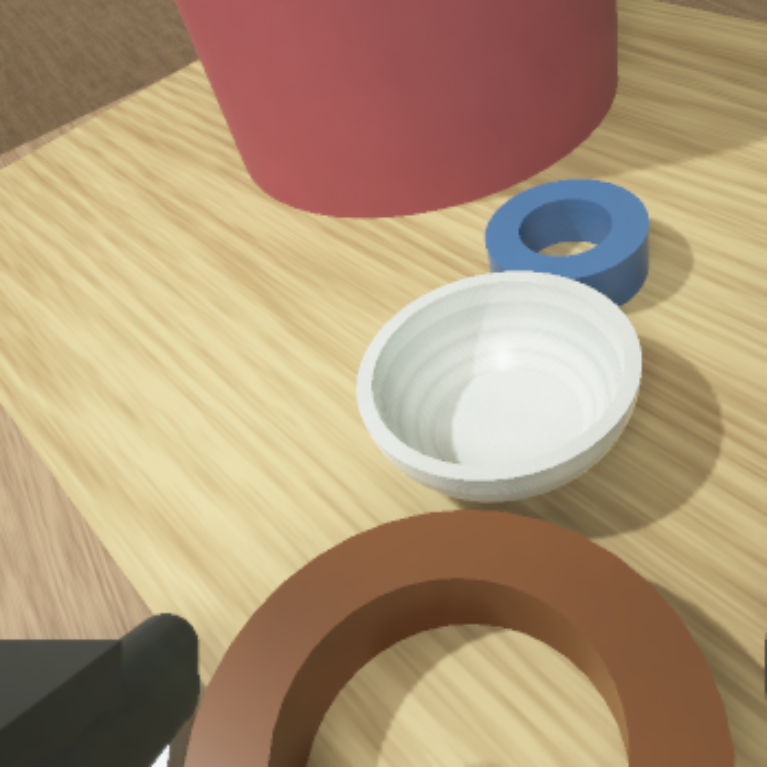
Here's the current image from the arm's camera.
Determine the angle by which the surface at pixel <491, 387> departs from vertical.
90 deg.
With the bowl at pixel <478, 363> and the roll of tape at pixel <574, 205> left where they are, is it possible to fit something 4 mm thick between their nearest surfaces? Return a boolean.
True
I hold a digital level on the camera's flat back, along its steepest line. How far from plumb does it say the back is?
44 deg.
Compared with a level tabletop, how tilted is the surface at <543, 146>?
89 deg.
